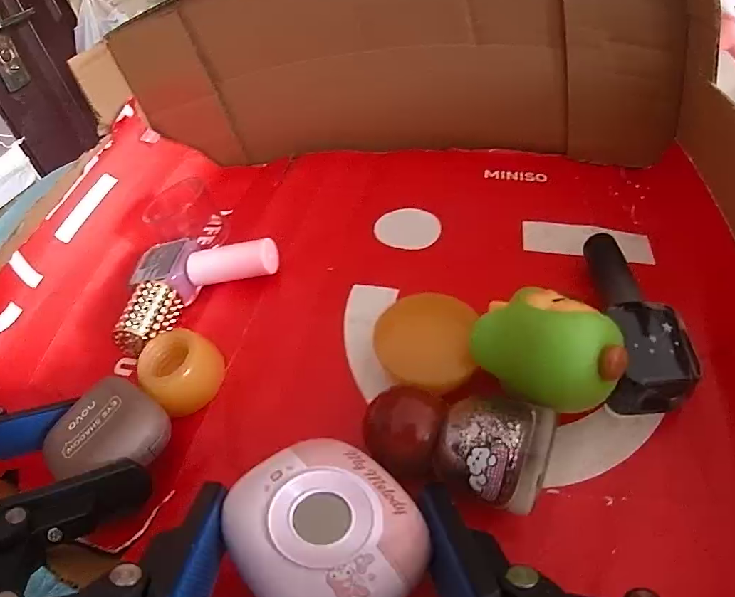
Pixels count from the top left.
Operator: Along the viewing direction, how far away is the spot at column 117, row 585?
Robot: roughly 59 mm
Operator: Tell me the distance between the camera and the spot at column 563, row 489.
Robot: roughly 116 mm
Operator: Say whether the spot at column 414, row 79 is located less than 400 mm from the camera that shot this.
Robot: yes
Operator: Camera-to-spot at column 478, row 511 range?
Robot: roughly 116 mm
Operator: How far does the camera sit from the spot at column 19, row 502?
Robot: roughly 85 mm
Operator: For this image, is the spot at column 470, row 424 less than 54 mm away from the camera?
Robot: no
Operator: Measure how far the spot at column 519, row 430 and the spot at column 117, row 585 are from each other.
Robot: roughly 104 mm
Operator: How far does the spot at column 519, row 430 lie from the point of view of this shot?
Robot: roughly 109 mm
